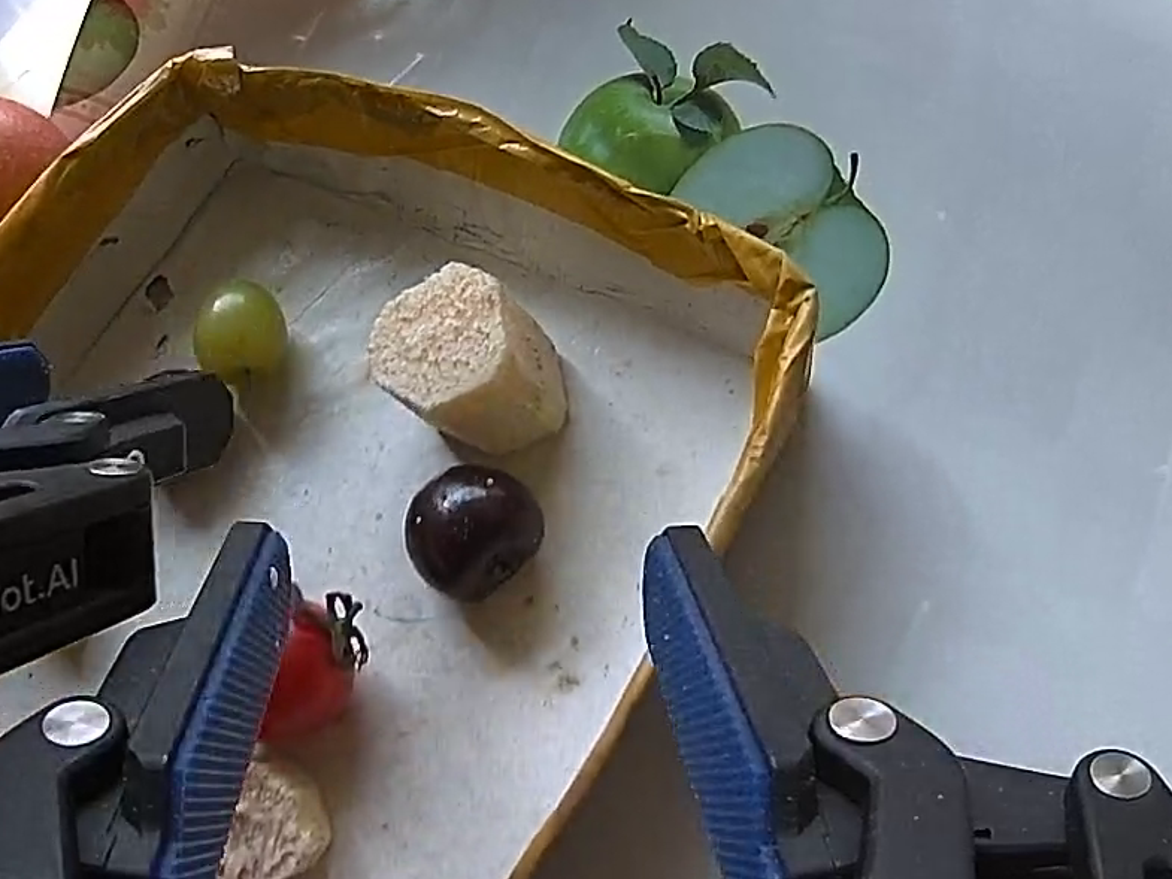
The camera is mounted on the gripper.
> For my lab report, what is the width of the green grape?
About 0.024 m
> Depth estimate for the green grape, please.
About 0.225 m
